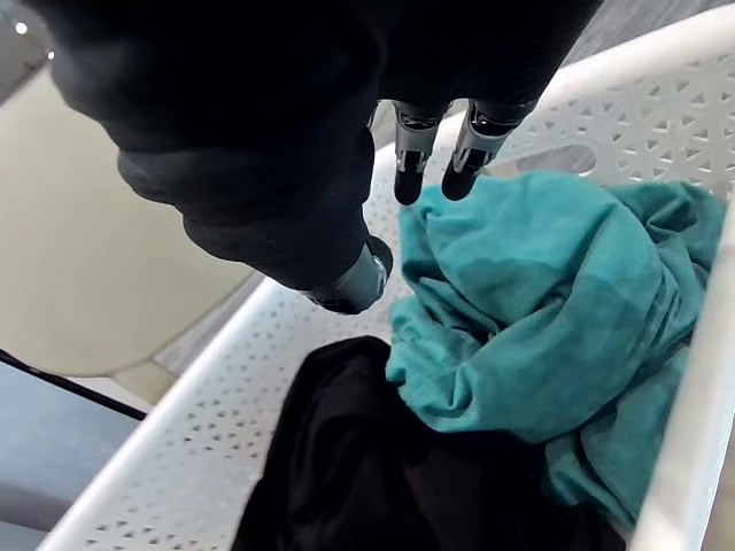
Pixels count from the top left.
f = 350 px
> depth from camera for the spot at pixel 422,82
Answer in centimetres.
approximately 7.3 cm
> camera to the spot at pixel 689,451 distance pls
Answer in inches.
approximately 3.7 in
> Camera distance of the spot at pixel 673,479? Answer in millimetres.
approximately 95 mm
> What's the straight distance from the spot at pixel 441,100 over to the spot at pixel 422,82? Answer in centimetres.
approximately 0.9 cm
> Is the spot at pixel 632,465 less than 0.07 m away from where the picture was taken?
nope
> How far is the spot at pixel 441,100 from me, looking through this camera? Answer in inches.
approximately 3.1 in
